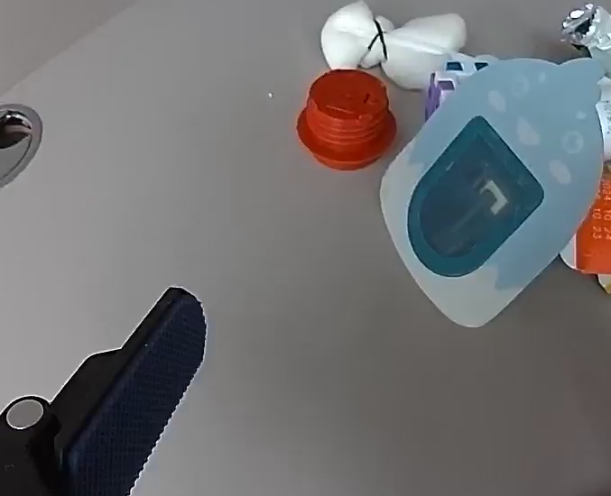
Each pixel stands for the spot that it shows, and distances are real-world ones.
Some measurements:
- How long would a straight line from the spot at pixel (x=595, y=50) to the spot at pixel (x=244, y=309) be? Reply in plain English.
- I'd say 7.9 inches.
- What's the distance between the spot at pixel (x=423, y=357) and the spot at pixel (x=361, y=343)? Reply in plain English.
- Estimated: 0.9 inches.
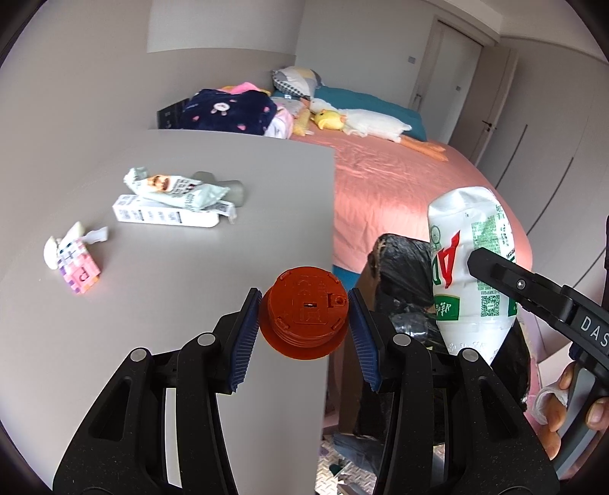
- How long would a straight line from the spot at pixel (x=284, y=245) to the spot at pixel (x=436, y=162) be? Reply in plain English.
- I'd say 63.9 inches.
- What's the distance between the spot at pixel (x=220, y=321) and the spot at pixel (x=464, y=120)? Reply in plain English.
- Estimated: 140.3 inches.
